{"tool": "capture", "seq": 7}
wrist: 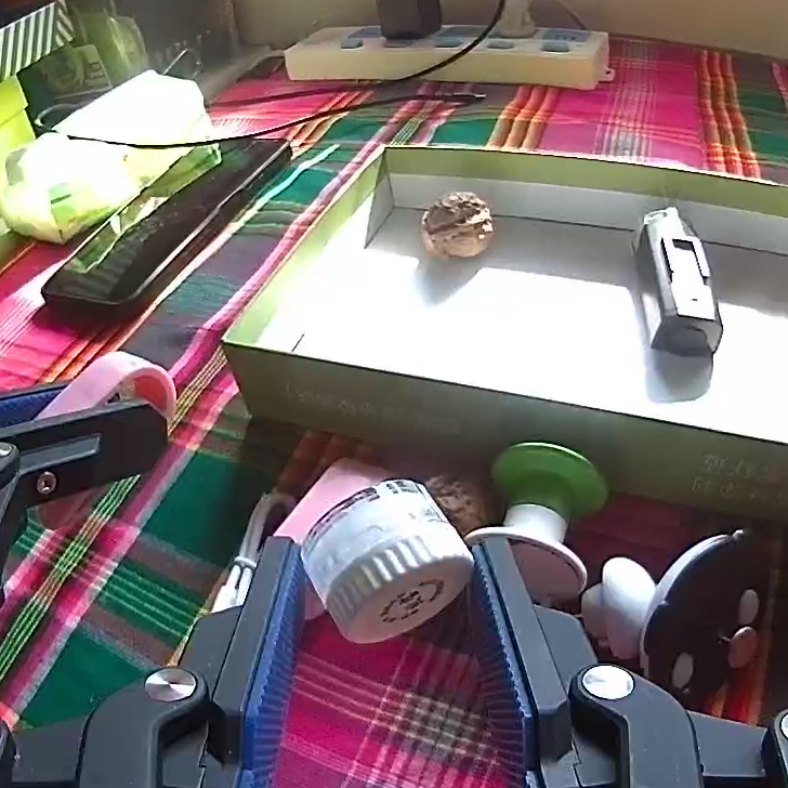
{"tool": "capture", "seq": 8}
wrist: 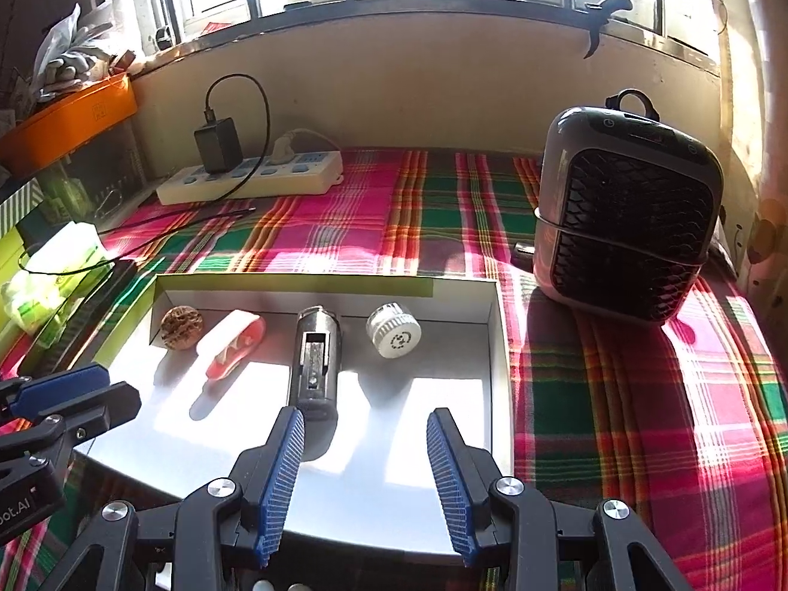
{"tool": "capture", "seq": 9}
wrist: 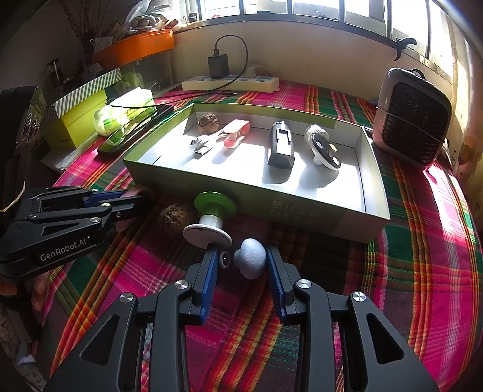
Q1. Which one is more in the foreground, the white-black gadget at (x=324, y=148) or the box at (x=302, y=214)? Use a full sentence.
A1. Measured from the camera, the closer of the white-black gadget at (x=324, y=148) and the box at (x=302, y=214) is the box.

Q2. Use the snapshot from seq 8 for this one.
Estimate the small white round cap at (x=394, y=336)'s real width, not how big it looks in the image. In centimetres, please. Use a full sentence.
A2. The true width of the small white round cap at (x=394, y=336) is 2.7 centimetres.

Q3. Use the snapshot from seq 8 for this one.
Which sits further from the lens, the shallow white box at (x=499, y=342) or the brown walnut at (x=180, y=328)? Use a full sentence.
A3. Between the brown walnut at (x=180, y=328) and the shallow white box at (x=499, y=342), the greater distance from the camera belongs to the brown walnut.

